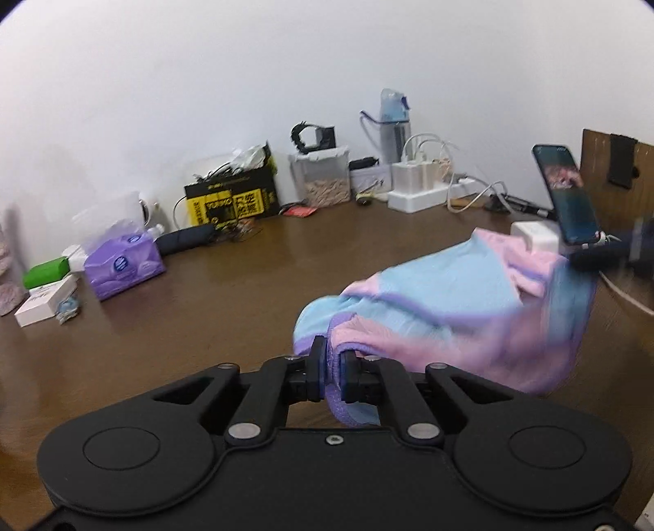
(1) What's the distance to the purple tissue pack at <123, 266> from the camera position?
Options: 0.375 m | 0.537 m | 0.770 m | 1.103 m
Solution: 0.375 m
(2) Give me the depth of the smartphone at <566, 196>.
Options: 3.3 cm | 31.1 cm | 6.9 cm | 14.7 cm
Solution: 31.1 cm
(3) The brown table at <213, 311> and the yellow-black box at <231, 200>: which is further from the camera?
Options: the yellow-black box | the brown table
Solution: the yellow-black box
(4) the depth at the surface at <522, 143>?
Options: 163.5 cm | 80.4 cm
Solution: 80.4 cm
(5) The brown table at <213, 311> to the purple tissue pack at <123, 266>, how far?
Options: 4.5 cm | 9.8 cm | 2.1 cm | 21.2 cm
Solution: 21.2 cm
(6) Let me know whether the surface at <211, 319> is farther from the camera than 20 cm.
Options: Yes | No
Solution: Yes
